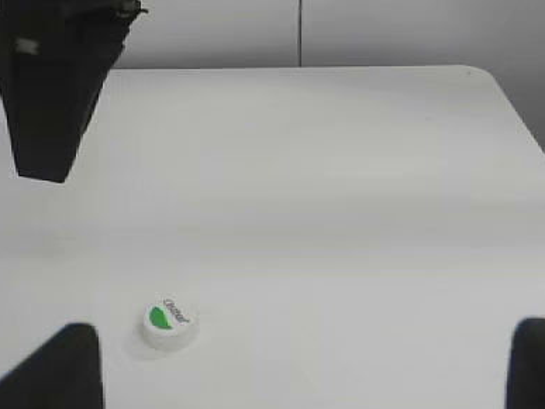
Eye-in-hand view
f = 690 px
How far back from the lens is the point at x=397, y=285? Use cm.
44.8 centimetres
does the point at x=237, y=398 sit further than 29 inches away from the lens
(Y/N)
N
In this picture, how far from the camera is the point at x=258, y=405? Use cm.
37.2 centimetres
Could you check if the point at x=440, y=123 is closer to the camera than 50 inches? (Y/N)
Y
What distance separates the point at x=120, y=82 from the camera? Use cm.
72.2 centimetres
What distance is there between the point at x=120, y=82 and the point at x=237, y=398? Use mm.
438 millimetres
